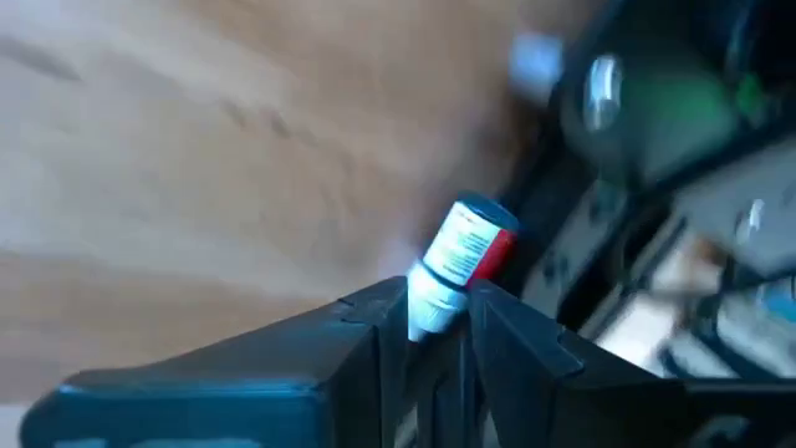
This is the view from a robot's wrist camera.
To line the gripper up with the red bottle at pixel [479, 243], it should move 0.9 centimetres to the right and 1.4 centimetres up.
